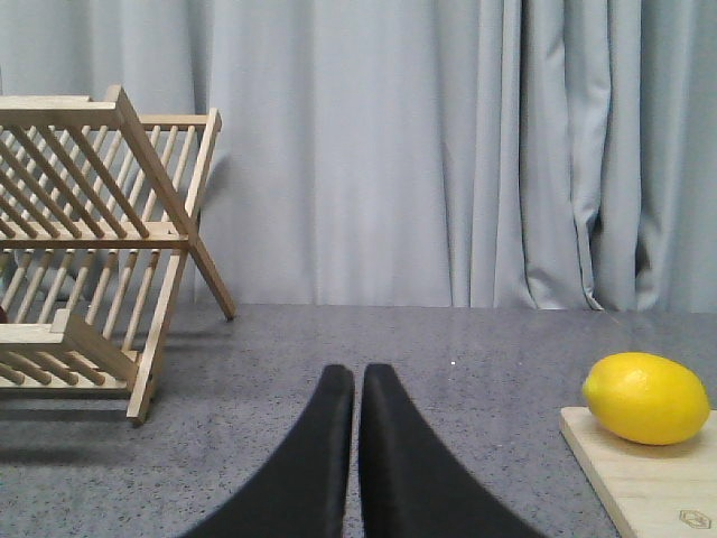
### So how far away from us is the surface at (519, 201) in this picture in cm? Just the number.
75.2

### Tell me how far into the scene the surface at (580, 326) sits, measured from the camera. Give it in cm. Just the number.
71.1

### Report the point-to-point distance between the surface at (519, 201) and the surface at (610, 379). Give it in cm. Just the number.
39.1

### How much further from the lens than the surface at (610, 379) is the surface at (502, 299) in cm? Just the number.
38.4

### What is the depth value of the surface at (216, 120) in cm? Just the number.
69.9

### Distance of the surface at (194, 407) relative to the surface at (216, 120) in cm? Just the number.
36.4

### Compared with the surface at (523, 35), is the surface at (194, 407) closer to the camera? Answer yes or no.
Yes

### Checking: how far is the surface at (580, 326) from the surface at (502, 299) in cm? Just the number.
11.0

